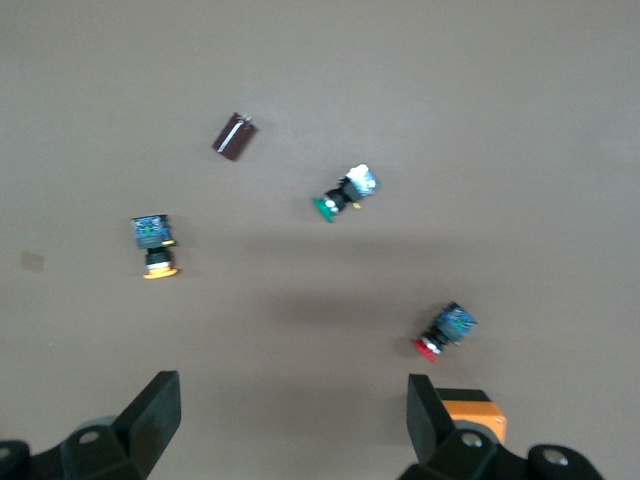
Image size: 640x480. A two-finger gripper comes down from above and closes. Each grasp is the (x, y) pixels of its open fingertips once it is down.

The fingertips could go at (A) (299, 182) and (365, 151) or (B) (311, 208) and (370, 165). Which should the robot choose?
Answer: B

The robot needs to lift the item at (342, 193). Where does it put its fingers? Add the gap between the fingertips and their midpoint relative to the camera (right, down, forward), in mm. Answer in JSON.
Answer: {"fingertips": [[331, 175], [360, 215]], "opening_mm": 62, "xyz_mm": [30, -58, 486]}

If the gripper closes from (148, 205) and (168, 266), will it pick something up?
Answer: No

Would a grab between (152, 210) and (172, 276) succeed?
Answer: Yes

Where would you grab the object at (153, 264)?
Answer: [[133, 249], [188, 238]]

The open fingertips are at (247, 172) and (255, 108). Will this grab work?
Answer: No

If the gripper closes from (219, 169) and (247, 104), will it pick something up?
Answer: Yes

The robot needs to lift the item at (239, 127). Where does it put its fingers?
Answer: [[219, 125], [251, 149]]

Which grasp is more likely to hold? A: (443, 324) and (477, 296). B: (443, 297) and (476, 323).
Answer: B

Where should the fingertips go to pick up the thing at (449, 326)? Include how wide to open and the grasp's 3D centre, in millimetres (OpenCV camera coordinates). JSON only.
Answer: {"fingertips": [[426, 317], [451, 344]], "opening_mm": 51, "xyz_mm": [155, 119, 512]}

